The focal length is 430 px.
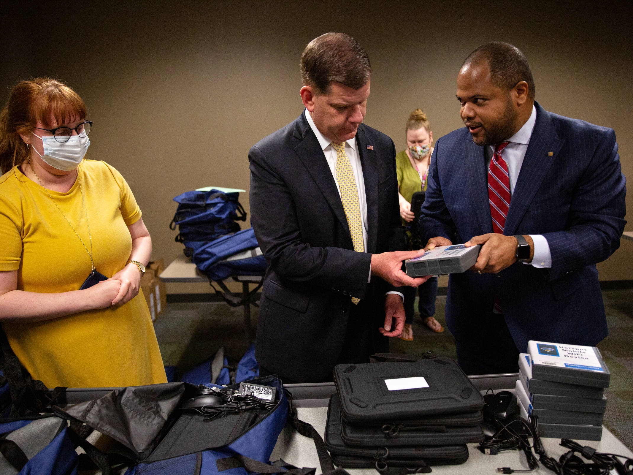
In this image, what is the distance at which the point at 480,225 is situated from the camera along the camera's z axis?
145 cm

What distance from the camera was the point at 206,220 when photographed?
10.6ft

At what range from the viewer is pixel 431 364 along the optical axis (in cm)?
115

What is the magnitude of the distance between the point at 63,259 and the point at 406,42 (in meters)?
3.83

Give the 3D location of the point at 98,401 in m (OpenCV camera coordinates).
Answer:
(-0.51, 0.38, 1.02)

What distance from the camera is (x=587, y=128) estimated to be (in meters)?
1.34

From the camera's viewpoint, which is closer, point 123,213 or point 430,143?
point 123,213

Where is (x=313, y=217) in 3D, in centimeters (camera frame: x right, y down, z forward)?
(-1, -6, 140)

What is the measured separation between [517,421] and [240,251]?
2.10 metres

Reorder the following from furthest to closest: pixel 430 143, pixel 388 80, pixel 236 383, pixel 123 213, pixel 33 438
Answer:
pixel 388 80
pixel 430 143
pixel 123 213
pixel 236 383
pixel 33 438

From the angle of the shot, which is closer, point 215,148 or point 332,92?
point 332,92

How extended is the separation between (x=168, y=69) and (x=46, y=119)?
314 centimetres

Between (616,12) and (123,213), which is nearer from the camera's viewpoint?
(123,213)

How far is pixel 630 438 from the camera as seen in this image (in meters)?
2.38

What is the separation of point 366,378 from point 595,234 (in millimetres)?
819

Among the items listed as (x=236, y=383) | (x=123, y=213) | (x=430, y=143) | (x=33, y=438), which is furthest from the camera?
(x=430, y=143)

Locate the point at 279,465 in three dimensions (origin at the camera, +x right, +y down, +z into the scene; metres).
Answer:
(-0.08, 0.51, 0.97)

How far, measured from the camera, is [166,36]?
4.09 meters

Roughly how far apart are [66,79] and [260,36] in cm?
187

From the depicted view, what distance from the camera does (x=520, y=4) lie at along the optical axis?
13.5 ft

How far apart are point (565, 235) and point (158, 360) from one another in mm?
1494

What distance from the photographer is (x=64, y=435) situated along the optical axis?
37.1 inches

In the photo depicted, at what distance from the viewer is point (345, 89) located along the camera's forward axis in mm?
1271
